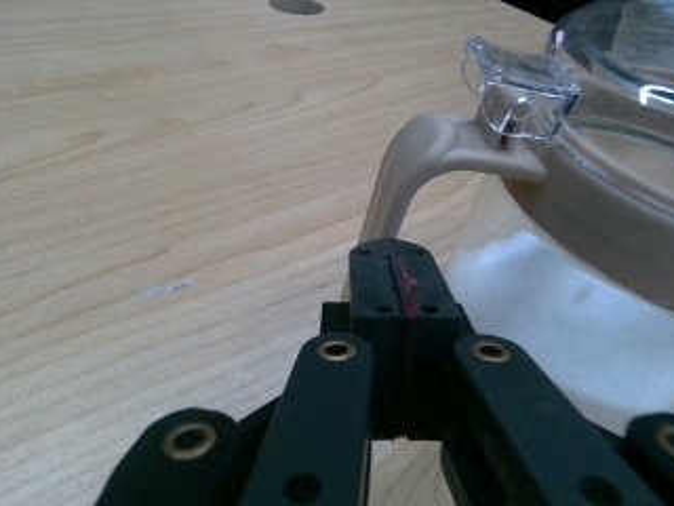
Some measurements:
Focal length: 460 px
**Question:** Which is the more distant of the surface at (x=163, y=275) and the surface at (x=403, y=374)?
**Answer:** surface at (x=163, y=275)

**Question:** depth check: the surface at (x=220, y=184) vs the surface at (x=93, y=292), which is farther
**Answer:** surface at (x=220, y=184)

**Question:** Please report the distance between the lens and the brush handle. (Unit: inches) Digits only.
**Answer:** No brush handle in view.

